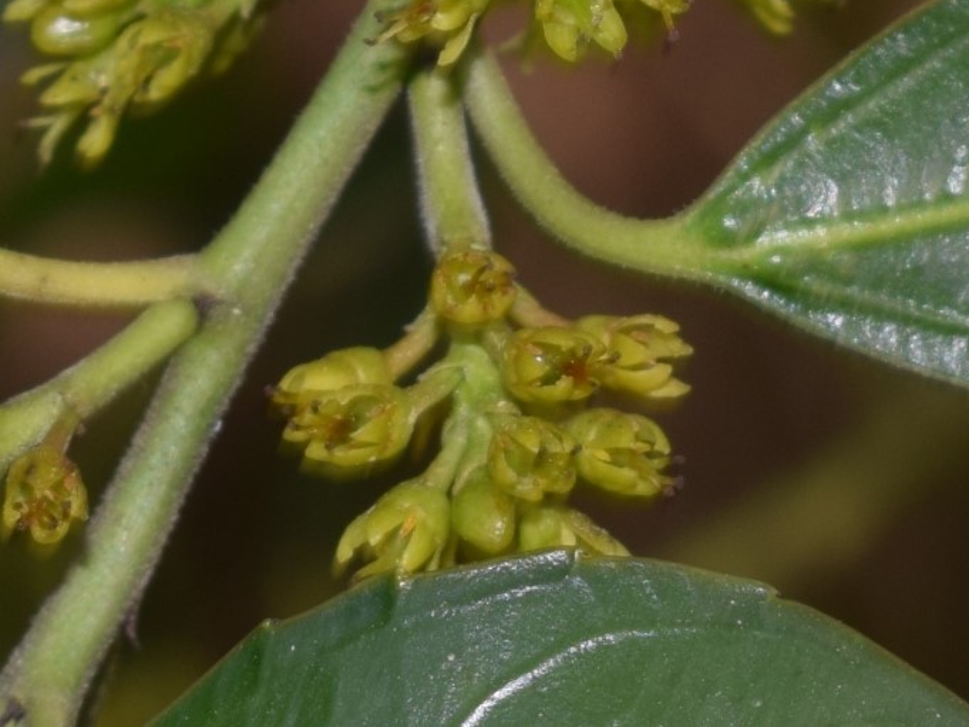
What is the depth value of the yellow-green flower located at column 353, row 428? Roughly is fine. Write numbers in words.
Seven centimetres
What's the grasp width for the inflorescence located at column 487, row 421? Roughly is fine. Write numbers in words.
One centimetre
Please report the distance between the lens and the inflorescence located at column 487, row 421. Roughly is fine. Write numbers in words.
Seven centimetres
